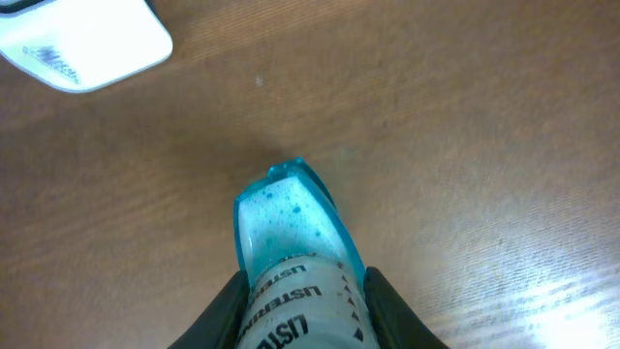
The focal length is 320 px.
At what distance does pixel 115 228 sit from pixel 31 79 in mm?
135

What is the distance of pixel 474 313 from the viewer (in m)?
0.230

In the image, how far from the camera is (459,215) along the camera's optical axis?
234 mm

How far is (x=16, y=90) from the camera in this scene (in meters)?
0.242

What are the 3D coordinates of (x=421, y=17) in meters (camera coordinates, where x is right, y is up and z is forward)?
(0.086, 0.122, 0.242)

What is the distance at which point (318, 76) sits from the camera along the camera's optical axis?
24.1cm

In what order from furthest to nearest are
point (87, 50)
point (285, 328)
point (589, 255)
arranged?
point (589, 255)
point (87, 50)
point (285, 328)

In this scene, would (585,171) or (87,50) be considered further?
(585,171)

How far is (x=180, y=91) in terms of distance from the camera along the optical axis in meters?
0.241

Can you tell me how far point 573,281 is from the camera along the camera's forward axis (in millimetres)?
231

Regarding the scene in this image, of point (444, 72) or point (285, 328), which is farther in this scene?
point (444, 72)

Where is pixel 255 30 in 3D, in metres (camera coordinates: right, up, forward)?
(-0.043, 0.112, 0.243)

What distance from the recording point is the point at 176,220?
0.236 metres

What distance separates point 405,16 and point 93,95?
249mm

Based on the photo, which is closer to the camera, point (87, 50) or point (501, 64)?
point (87, 50)

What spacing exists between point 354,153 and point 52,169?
9.09 inches

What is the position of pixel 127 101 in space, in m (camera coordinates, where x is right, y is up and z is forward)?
(-0.141, 0.057, 0.241)

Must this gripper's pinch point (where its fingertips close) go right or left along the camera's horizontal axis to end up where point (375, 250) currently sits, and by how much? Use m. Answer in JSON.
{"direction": "right", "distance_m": 0.049}

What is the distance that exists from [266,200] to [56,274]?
23.1 cm

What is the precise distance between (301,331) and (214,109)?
0.208 m

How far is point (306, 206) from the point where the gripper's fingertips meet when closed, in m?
0.024

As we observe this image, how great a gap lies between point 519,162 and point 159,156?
273 millimetres

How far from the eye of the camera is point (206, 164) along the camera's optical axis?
0.238 metres

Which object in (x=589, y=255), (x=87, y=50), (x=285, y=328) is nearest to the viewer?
(x=285, y=328)

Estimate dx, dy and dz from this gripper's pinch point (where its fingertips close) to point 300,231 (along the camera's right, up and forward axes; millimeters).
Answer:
(-2, 17, 0)

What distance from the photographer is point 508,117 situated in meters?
0.237

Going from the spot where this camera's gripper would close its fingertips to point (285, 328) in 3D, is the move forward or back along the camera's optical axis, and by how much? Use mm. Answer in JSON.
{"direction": "back", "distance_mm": 32}
